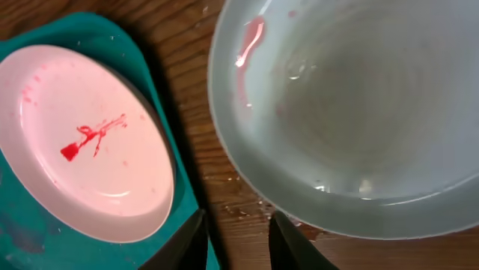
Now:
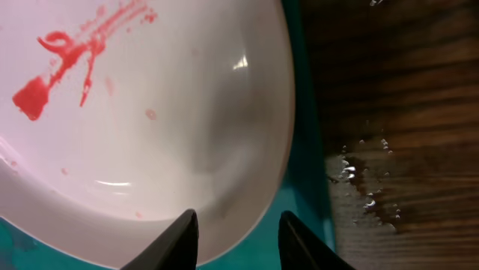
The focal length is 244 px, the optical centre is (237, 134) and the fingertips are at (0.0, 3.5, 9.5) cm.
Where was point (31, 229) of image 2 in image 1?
[63, 218]
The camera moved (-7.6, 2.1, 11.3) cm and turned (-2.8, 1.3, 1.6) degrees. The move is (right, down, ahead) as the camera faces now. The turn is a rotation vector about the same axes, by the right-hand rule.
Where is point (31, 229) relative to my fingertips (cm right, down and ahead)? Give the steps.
In image 1: (63, 218)
Lens distortion: too large to triangulate
Estimated depth ≈ 15.6 cm
Right of the camera ≈ -13.4 cm
Down from the camera ≈ 6.2 cm
Offset = (right, down, depth) - fingertips = (-13.4, 6.2, 15.6) - (0.0, 3.5, 9.5) = (-13.4, 2.7, 6.1) cm
If I closed now, would that point be between the fingertips? no
